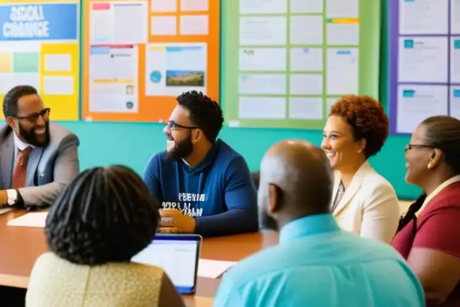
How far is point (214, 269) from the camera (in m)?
1.988
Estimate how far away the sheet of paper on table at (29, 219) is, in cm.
262.1
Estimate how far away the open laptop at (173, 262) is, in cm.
185.7
